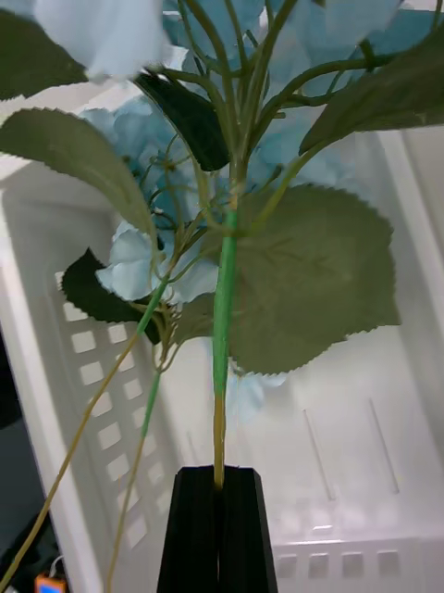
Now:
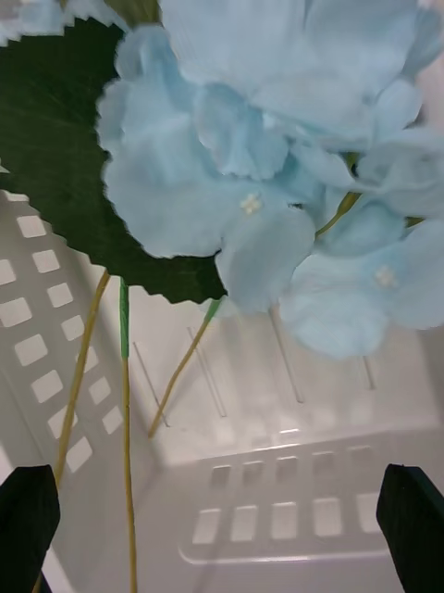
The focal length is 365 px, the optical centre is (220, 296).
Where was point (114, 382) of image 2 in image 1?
[168, 466]
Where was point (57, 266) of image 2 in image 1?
[132, 364]
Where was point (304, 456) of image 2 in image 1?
[336, 554]
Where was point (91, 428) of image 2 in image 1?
[147, 508]
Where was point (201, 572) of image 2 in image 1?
out of view
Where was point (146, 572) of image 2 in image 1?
out of view
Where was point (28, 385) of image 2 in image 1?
[105, 466]
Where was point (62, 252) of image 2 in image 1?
[137, 353]
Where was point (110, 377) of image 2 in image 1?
[165, 462]
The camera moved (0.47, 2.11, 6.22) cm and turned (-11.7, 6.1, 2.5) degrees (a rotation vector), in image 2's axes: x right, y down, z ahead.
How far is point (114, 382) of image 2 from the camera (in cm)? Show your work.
Same point in image 1: (168, 466)
Lens distortion: small
With the camera's turn undone = (168, 466) rotated by (11.7, -6.1, -2.5) degrees = (138, 387)
Shift in x = 138 − 114 = 24 px
Pixels from centre = 138 − 220 = -82 px
Depth = (focal length × move right − pixels from centre × move ahead) / shift = (365 × 0.47 − (-82) × 6.22) / 24 = (171.55 − (-510.04)) / 24 = 681.59 / 24 = 28.4 cm
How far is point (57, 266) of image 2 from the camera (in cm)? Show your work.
Same point in image 1: (132, 364)
Lens distortion: small
With the camera's turn undone = (132, 364) rotated by (11.7, -6.1, -2.5) degrees = (93, 294)
Shift in x = 93 − 57 = 36 px
Pixels from centre = 93 − 220 = -127 px
Depth = (focal length × move right − pixels from centre × move ahead) / shift = (365 × 0.47 − (-127) × 6.22) / 36 = (171.55 − (-789.94)) / 36 = 961.49 / 36 = 26.7 cm
